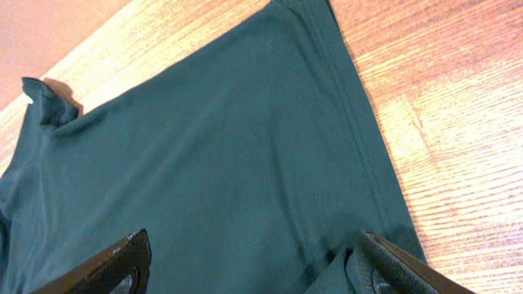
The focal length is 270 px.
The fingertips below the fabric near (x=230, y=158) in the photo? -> yes
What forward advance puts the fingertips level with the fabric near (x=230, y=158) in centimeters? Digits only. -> 15.6
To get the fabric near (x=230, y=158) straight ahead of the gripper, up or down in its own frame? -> down
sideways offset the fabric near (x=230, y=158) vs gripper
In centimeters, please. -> left: 2.9
